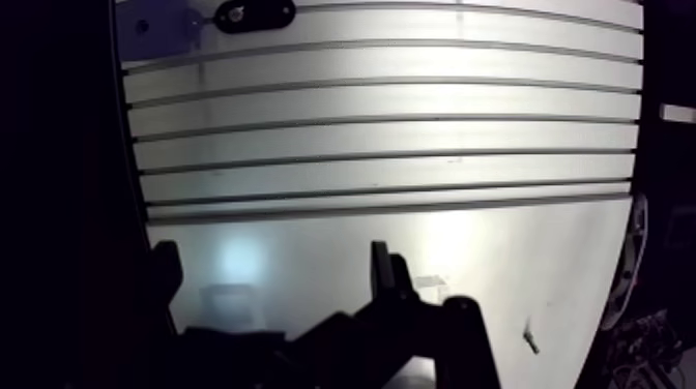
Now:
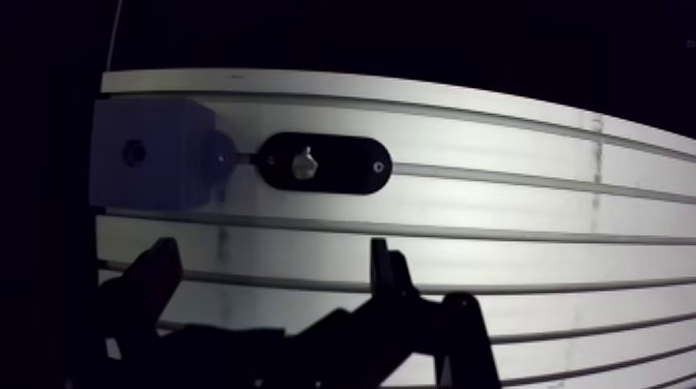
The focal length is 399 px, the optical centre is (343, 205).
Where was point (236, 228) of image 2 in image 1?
[208, 62]
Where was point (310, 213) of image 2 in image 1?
[250, 45]
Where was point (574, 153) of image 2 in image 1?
out of view
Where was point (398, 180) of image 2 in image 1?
[301, 16]
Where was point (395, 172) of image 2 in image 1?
[298, 12]
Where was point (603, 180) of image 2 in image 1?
[464, 2]
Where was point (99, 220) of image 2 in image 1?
[125, 79]
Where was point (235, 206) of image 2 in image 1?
[206, 49]
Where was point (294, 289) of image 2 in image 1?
[248, 93]
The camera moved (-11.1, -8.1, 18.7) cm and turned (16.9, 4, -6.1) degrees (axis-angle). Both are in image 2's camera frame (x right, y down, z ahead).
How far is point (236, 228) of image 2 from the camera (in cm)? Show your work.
Match in image 1: (208, 62)
Lens distortion: too large to triangulate
Estimated depth ≈ 31.5 cm
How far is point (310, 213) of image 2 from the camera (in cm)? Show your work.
Match in image 1: (250, 45)
Lens distortion: too large to triangulate
Estimated depth ≈ 31.8 cm
